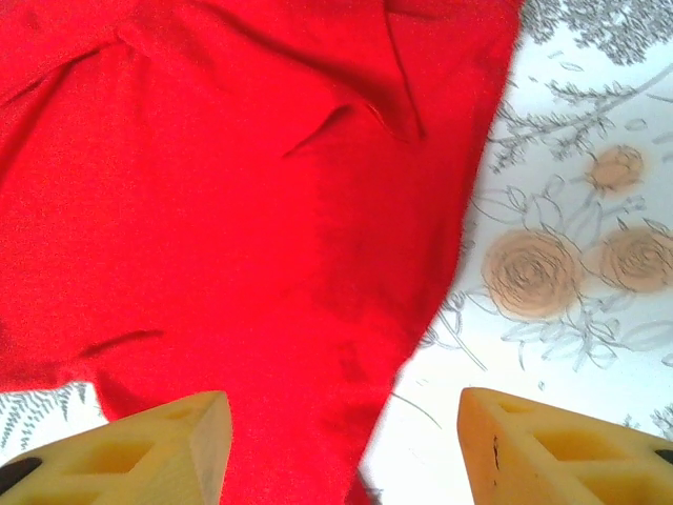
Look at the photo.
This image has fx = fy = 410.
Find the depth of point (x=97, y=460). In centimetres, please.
6.8 centimetres
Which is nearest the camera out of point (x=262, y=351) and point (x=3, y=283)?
point (x=262, y=351)
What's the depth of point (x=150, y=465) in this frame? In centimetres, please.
6.2 centimetres
